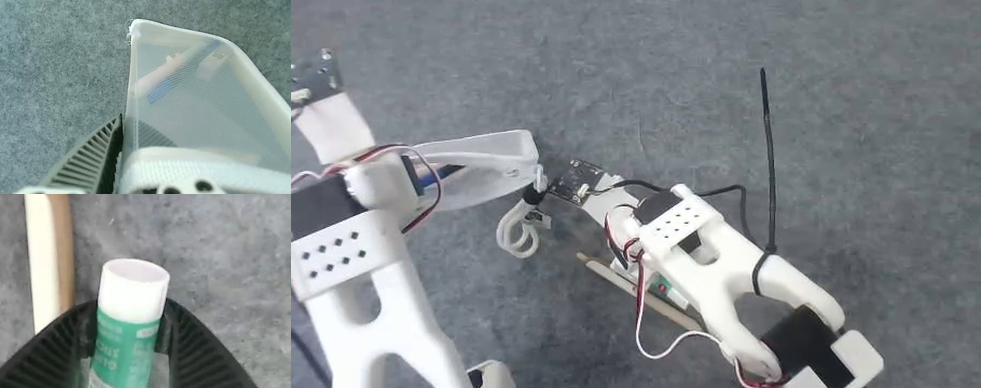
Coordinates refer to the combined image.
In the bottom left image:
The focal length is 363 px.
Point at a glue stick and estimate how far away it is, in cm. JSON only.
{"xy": [125, 370], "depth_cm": 11.6}
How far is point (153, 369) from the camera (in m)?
0.14
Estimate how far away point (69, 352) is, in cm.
10.4
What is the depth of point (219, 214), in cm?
11.9
